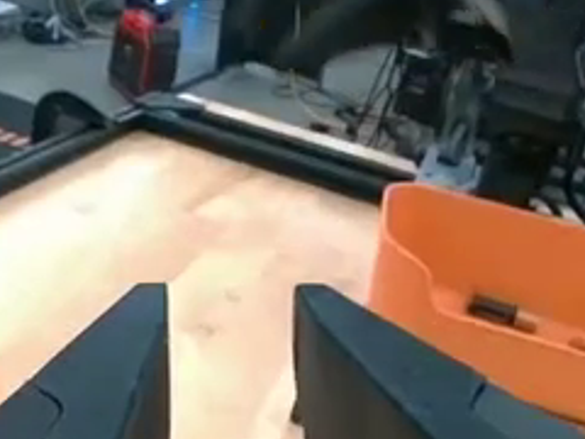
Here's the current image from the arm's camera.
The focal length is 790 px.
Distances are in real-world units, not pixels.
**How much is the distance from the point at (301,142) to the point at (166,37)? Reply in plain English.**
Around 2860 mm, point to point.

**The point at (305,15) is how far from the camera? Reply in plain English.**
391 mm from the camera.

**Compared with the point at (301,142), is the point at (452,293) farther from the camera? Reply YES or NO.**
NO.

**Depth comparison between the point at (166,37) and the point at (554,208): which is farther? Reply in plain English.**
I'd go with the point at (166,37).

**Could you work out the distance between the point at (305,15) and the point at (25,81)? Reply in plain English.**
~3591 mm

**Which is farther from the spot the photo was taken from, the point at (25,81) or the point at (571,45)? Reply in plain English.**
It's the point at (25,81).

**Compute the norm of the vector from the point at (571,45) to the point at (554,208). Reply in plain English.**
About 167 mm apart.

